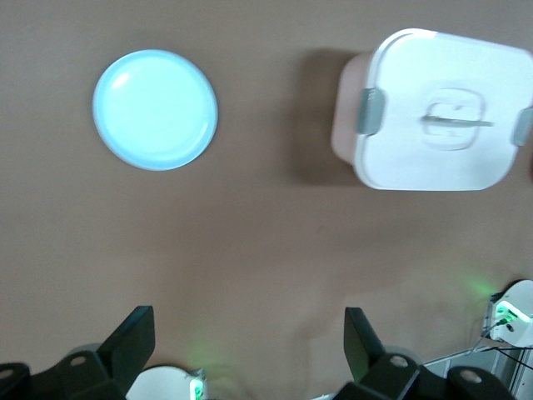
The blue plate less wide than 33 cm? (yes/no)
Yes.
At what distance from the camera does the blue plate appear? (in cm) Use a full sentence.
The image puts the blue plate at a depth of 52.1 cm.
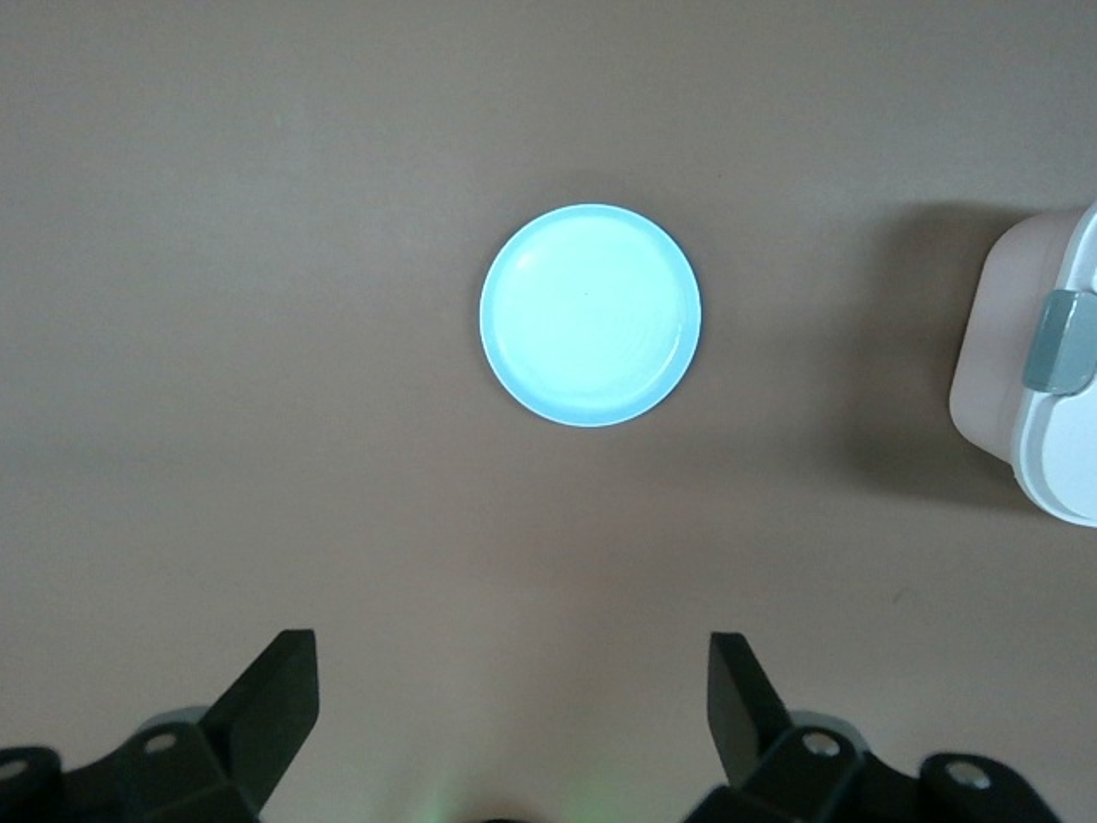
At what distance from the camera does the blue plate appear? (in cm) Use a full sentence.
The image puts the blue plate at a depth of 56.8 cm.
